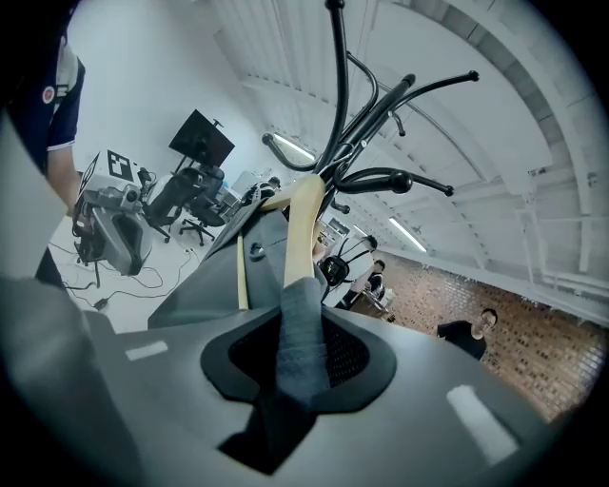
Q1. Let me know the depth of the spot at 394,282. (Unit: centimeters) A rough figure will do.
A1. From the viewpoint of this photo, the spot at 394,282 is 380 cm away.

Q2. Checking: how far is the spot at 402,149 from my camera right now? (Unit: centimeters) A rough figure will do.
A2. The range from the camera to the spot at 402,149 is 157 cm.

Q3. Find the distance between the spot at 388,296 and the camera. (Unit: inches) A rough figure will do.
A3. The distance between the lens and the spot at 388,296 is 135 in.

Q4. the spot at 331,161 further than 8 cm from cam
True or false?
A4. true

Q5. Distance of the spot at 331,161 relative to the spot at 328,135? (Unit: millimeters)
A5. The distance of the spot at 328,135 from the spot at 331,161 is about 2978 mm.

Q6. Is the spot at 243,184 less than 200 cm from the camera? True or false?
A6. false

